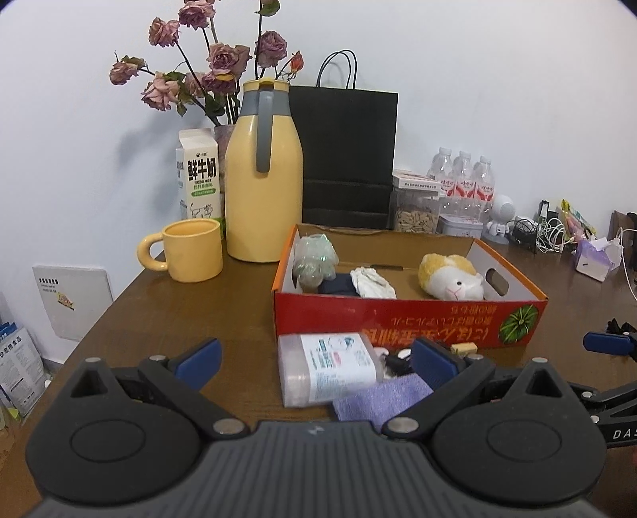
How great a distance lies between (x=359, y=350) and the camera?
0.826 feet

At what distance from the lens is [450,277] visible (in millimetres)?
368

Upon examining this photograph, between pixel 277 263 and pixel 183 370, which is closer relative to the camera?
pixel 183 370

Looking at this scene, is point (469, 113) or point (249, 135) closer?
point (249, 135)

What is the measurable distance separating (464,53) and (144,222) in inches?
39.05

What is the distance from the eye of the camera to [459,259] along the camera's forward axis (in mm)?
424

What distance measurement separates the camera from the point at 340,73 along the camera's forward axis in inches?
23.64

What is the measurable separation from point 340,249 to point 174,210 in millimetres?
490

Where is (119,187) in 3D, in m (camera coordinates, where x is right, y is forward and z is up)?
(-0.553, 0.683, 0.220)

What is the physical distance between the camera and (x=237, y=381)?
263 mm

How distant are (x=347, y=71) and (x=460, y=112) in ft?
1.02

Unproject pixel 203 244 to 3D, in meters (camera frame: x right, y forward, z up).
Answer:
(-0.167, 0.419, 0.033)

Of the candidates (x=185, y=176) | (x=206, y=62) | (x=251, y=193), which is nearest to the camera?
(x=251, y=193)

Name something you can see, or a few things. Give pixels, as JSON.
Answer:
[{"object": "clear plastic wipes pack", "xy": [327, 369]}]

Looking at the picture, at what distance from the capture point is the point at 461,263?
1.358 feet

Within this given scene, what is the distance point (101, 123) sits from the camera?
601 millimetres

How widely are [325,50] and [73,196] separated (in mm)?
837

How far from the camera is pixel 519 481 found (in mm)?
34
